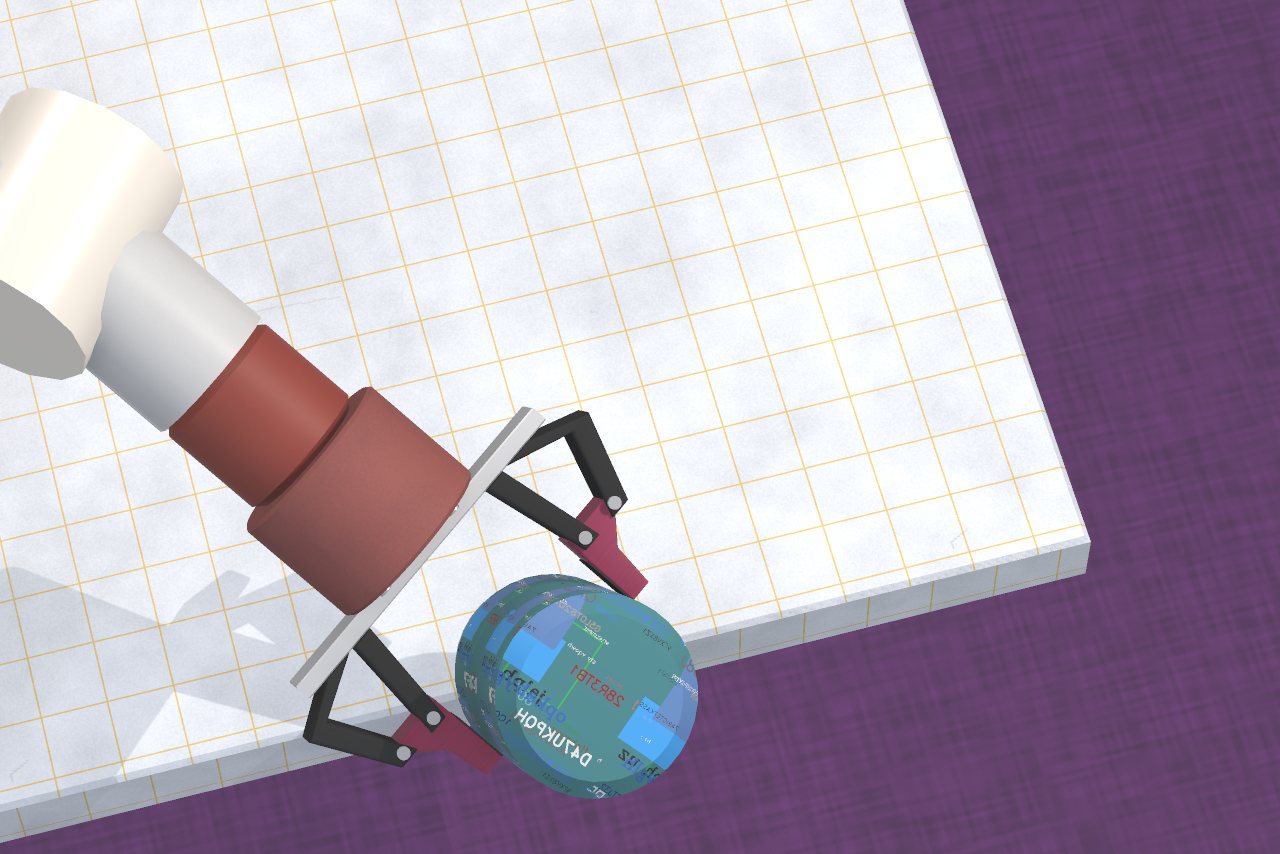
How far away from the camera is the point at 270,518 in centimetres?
154.9

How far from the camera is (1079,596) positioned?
2460 millimetres

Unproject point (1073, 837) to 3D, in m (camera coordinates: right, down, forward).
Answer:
(0.217, 0.205, 2.400)

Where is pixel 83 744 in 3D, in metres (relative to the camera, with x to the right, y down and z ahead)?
(-0.194, 0.111, 1.676)

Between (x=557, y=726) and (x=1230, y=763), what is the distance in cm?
94.8

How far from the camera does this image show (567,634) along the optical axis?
5.016 feet

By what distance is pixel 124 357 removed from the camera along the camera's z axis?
60.61 inches

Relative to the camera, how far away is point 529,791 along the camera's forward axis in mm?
2414

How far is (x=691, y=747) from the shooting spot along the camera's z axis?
242.4 centimetres

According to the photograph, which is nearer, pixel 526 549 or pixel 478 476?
pixel 478 476

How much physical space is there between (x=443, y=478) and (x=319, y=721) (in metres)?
0.089

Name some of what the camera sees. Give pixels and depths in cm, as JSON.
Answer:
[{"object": "jar", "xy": [576, 685], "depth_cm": 153.0}]

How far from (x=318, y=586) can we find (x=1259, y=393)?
3.422 ft

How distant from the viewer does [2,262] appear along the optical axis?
1.512 m

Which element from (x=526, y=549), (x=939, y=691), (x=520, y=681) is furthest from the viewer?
(x=939, y=691)

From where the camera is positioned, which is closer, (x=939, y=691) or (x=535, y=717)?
(x=535, y=717)

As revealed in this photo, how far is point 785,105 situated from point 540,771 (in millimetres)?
358

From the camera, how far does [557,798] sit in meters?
2.412
